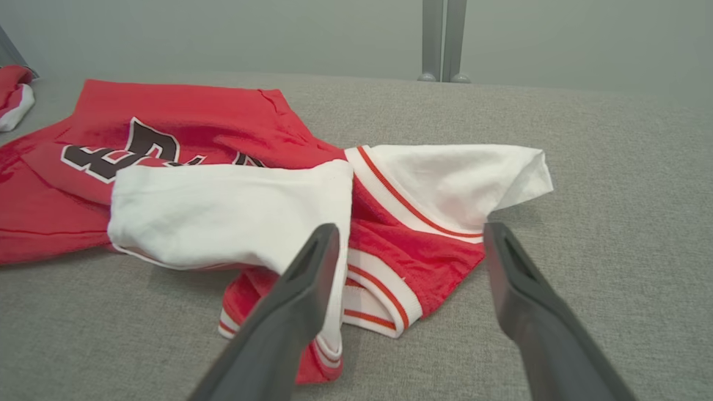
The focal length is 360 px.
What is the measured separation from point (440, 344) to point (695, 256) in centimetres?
18.4

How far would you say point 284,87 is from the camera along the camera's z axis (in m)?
0.43

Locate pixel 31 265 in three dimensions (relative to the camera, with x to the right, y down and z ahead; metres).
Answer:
(-0.228, 0.046, 0.270)

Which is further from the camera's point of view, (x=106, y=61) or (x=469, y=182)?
(x=106, y=61)

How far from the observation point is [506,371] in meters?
0.18

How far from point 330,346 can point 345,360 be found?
3.7 centimetres

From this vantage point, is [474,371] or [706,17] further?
[706,17]

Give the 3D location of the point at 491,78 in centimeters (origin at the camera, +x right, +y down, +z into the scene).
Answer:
(26.7, -24.2, 68.8)

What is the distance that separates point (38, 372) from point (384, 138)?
0.28 meters

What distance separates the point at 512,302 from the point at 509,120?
0.30 m

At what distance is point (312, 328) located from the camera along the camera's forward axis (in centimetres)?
8.7

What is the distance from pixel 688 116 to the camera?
33.3 cm

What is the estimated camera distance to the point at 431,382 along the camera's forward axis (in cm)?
18.4

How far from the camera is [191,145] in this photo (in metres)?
0.30

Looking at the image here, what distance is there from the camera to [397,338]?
200 mm

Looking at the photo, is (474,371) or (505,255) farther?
(474,371)

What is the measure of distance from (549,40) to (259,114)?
0.57 metres

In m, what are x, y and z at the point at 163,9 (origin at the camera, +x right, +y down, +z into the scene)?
(-0.386, -0.386, 0.762)

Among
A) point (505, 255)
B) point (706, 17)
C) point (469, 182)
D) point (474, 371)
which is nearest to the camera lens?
point (505, 255)

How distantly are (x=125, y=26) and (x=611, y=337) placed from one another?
99.8cm

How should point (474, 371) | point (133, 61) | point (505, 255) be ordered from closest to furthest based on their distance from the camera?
point (505, 255)
point (474, 371)
point (133, 61)

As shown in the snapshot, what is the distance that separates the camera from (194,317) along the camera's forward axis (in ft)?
0.74

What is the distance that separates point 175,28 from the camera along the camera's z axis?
0.79 meters
